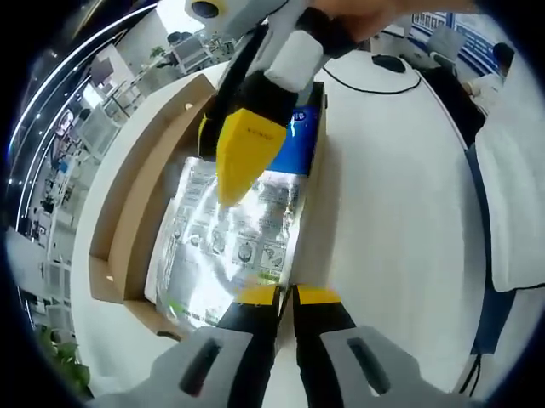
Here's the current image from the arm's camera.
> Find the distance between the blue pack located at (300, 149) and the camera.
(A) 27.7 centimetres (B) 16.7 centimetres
B
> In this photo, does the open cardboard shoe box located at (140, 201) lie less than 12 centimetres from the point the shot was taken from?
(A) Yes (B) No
B
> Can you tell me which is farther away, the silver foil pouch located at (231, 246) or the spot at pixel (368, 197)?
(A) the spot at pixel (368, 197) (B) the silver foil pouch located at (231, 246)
A
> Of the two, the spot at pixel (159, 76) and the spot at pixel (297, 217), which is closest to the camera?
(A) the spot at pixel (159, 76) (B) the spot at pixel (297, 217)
B
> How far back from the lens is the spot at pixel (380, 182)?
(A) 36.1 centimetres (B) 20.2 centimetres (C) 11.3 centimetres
B
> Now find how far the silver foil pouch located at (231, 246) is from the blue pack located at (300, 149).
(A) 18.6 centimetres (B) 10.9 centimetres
B
